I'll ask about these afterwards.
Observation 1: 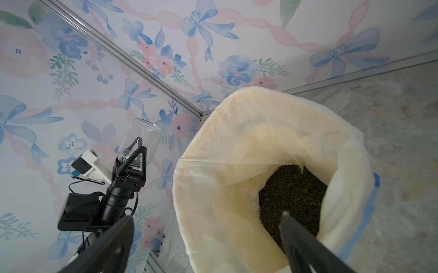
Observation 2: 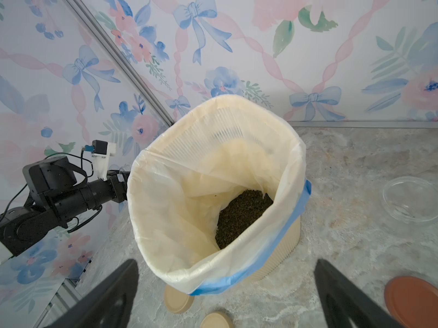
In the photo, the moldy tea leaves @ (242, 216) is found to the right of the gripper.
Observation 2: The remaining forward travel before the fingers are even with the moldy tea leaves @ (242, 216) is 0.315m.
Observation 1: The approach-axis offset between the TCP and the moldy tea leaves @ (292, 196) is 0.225m.
